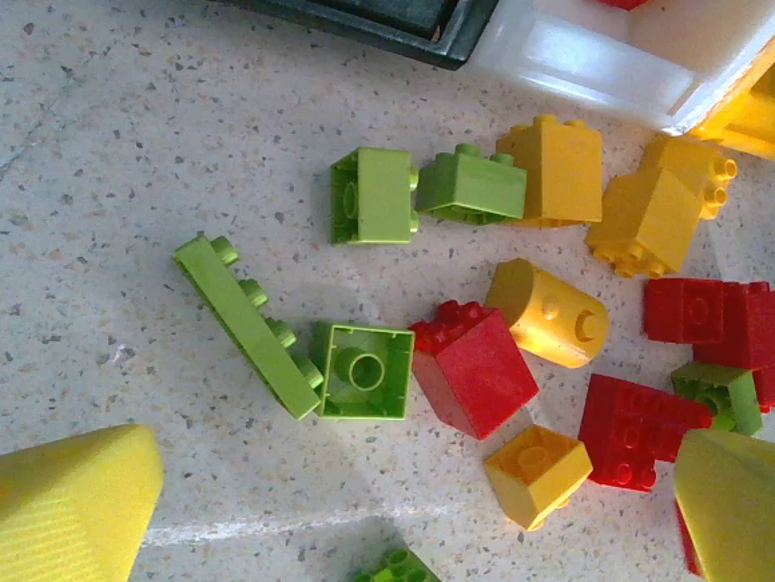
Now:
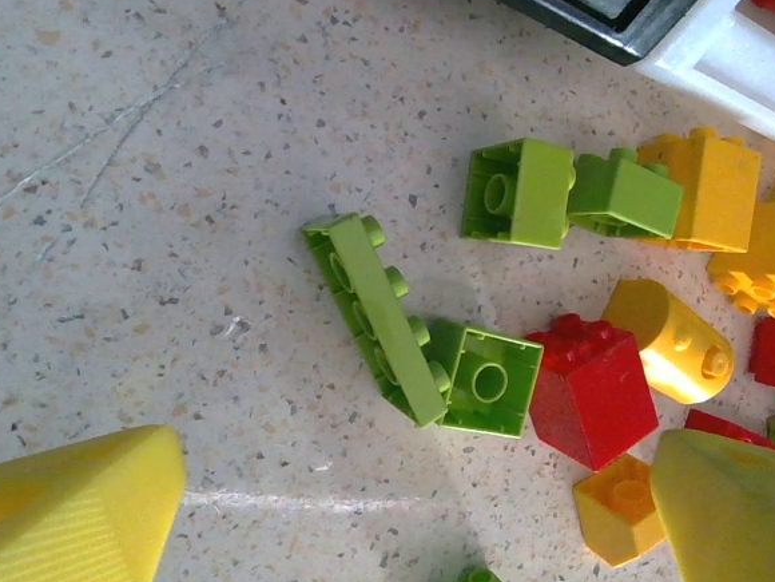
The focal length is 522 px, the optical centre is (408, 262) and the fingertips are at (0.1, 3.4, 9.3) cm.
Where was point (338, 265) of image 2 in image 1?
[196, 284]
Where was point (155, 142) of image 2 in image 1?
[19, 197]
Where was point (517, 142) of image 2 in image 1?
[355, 152]
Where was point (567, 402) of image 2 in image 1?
[444, 380]
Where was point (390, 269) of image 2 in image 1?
[246, 281]
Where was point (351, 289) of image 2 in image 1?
[211, 304]
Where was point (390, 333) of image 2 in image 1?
[253, 340]
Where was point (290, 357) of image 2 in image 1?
[179, 375]
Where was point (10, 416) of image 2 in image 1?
out of view
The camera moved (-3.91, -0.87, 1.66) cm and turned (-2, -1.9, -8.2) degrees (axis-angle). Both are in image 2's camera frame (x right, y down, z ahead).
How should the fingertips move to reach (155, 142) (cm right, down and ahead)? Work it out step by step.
Same point in image 1: (19, 197)
Lens distortion: small
Without the rotation = (19, 197) rotated by (2, 1.9, 8.2) degrees = (57, 127)
Parallax in x = 57 - 155 = -98 px
Pixels from centre = 57 - 408 = -351 px
Depth = (focal length * move right - pixels from centre * move ahead) / parallax = (522 * (-3.91) - (-351) * 1.66) / (-98) = (-2041.02 - (-582.66)) / (-98) = -1458.36 / (-98) = 14.9 cm
Right of the camera = (x - centre x) * depth / focal length = (155 - 408) * 14.9 / 522 = -7.2 cm
Down from the camera = (y - centre y) * depth / focal length = (142 - 262) * 14.9 / 522 = -3.4 cm
Offset = (right, down, depth) - fingertips = (-7.2, -3.4, 14.9) - (0.1, 3.4, 9.3) = (-7.3, -6.8, 5.6) cm
If I closed now, would that point be between the fingertips? no
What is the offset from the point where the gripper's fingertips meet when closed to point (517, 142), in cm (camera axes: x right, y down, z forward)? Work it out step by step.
Same point in image 1: (355, 152)
Lens distortion: small
Without the rotation = (355, 152) rotated by (2, 1.9, 8.2) degrees = (390, 128)
Parallax in x = 390 - 517 = -127 px
Pixels from centre = 390 - 408 = -18 px
Depth = (focal length * move right - pixels from centre * move ahead) / parallax = (522 * (-3.91) - (-18) * 1.66) / (-127) = (-2041.02 - (-29.88)) / (-127) = -2011.14 / (-127) = 15.8 cm
Right of the camera = (x - centre x) * depth / focal length = (517 - 408) * 15.8 / 522 = 3.3 cm
Down from the camera = (y - centre y) * depth / focal length = (142 - 262) * 15.8 / 522 = -3.6 cm
Offset = (right, down, depth) - fingertips = (3.3, -3.6, 15.8) - (0.1, 3.4, 9.3) = (3.2, -7.0, 6.5) cm
If I closed now, would that point be between the fingertips? no
